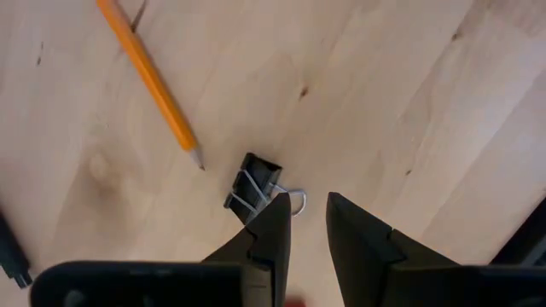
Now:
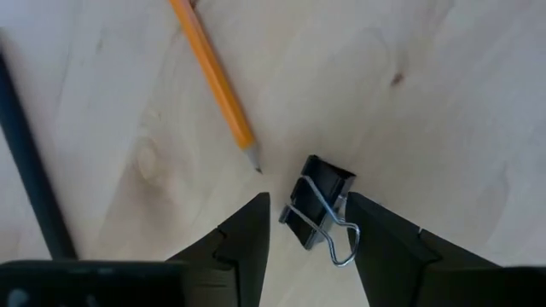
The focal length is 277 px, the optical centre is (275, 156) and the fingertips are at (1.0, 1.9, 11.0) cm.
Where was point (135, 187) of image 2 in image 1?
[87, 190]
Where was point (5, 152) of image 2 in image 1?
out of view
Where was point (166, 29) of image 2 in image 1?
[109, 49]
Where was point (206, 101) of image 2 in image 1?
[151, 111]
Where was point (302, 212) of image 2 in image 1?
[242, 198]
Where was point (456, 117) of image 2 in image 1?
[347, 118]
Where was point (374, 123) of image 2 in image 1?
[290, 126]
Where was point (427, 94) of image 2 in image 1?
[326, 102]
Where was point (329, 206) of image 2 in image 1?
[261, 192]
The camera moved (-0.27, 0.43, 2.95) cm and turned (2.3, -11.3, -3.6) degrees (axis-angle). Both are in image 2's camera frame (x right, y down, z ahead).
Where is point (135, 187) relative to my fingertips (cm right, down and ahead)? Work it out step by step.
Same point in image 1: (87, 190)
Lens distortion: small
Without the rotation = (87, 190) rotated by (-2.3, 11.3, 3.6) degrees = (156, 188)
Disparity in x = 156 − 135 = 21 px
Pixels from centre = 156 − 275 = -119 px
Depth = (focal length × move right − pixels from centre × move ahead) / disparity = (277 × (-0.27) − (-119) × 2.95) / 21 = (-74.79 − (-351.05)) / 21 = 276.26 / 21 = 13.2 cm
Right of the camera = (x − centre x) × depth / focal length = (135 − 275) × 13.2 / 277 = -6.7 cm
Down from the camera = (y − centre y) × depth / focal length = (187 − 156) × 13.2 / 277 = 1.5 cm
Offset = (right, down, depth) − fingertips = (-6.7, 1.5, 13.2) − (1.0, 1.9, 11.0) = (-7.7, -0.4, 2.2) cm
Is that point where the fingertips would close? no
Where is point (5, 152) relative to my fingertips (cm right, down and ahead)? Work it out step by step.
Same point in image 1: out of view, so can't triangulate
Depth ≈ 15.3 cm
Right of the camera ≈ -15.1 cm
Down from the camera ≈ -0.2 cm
Offset = (right, down, depth) − fingertips = (-15.1, -0.2, 15.3) − (1.0, 1.9, 11.0) = (-16.1, -2.1, 4.3) cm
Is that point where the fingertips would close? no
